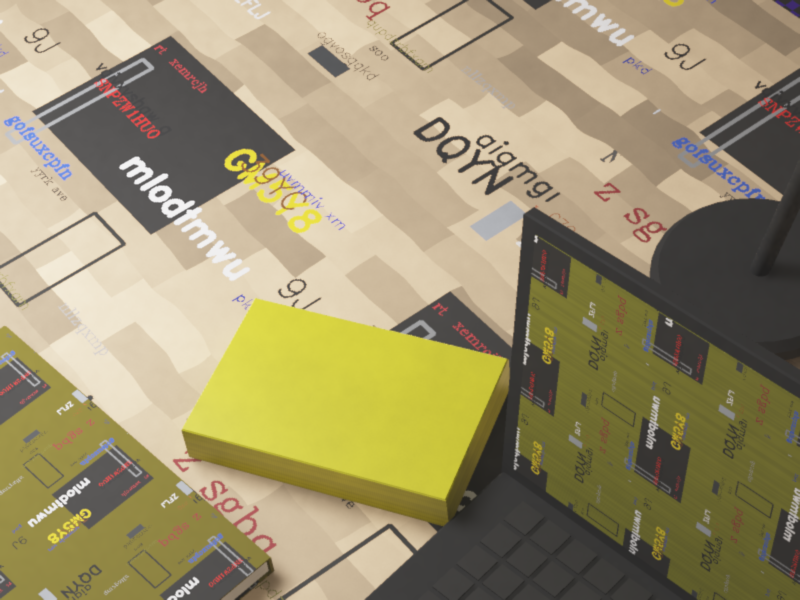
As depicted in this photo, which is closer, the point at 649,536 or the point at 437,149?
the point at 649,536

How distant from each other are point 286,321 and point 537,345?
0.204 meters

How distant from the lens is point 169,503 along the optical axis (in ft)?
3.504

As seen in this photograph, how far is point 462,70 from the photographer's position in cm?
130.3

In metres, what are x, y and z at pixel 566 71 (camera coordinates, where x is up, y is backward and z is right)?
(0.156, -1.293, 0.113)

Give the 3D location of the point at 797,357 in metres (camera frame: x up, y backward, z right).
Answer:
(-0.034, -1.115, 0.234)

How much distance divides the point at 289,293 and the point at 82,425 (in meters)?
0.158

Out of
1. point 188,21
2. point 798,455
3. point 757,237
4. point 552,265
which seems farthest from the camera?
point 188,21

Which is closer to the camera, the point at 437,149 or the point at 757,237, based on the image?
the point at 757,237

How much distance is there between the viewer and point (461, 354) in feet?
3.619

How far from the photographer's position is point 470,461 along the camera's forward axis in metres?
1.068

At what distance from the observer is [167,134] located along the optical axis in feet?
4.224

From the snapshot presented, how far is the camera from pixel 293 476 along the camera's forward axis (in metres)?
1.078

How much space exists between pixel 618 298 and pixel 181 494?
0.298 m

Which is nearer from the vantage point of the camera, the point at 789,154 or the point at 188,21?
the point at 789,154

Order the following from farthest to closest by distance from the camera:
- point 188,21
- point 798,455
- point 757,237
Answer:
point 188,21 → point 757,237 → point 798,455

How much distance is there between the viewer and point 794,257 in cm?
114.2

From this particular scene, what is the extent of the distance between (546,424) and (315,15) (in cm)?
45.8

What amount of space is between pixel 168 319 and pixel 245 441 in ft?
0.443

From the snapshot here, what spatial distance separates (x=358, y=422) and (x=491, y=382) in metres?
0.080

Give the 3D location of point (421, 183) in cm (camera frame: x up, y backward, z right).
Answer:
(7.6, -123.6, 1.4)

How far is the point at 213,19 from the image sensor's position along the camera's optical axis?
1.362m

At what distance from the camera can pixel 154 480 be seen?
1080mm
